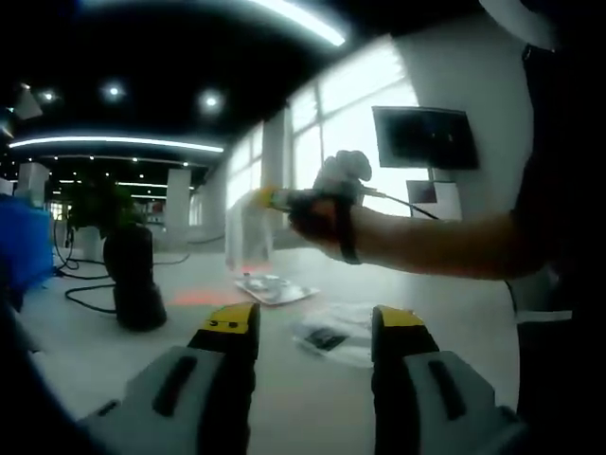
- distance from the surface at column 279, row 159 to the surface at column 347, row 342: 285.9 cm
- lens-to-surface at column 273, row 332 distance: 26.2 cm
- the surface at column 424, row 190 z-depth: 99.7 cm
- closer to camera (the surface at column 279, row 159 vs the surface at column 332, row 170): the surface at column 332, row 170
